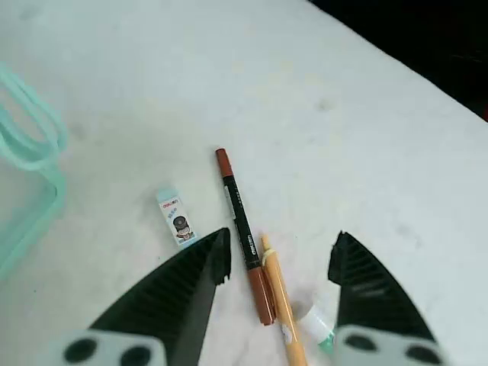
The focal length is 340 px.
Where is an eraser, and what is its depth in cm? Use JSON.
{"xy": [171, 207], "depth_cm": 26.8}
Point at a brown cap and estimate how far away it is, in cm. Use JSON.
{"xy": [261, 290], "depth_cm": 26.1}
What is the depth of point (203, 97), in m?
0.311
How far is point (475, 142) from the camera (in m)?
0.355
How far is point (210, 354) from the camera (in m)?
0.247
